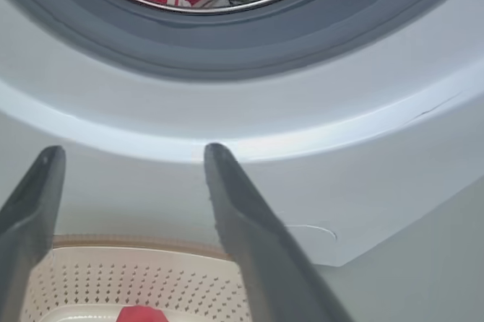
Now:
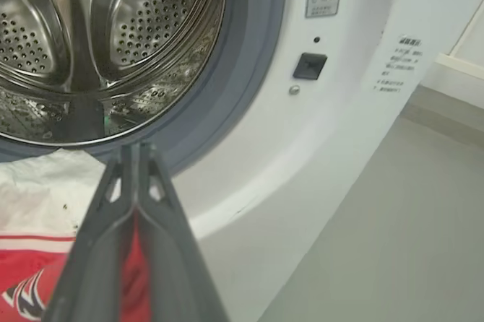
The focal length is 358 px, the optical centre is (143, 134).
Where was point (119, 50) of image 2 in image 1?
out of view
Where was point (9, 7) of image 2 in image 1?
out of view
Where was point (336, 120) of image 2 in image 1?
out of view
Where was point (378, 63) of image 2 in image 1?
out of view
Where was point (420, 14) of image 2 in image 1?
out of view
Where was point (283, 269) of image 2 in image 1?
[433, 198]
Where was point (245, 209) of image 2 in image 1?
[431, 111]
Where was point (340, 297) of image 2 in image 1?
[453, 242]
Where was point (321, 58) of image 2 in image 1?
out of view
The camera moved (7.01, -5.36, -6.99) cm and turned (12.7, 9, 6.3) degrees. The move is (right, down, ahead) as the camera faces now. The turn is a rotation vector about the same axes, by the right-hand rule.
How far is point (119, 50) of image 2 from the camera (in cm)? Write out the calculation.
Match in image 1: out of view, so can't triangulate
Estimated depth ≈ 68.6 cm
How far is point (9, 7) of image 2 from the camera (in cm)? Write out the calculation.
Match in image 1: out of view, so can't triangulate
Estimated depth ≈ 61.4 cm
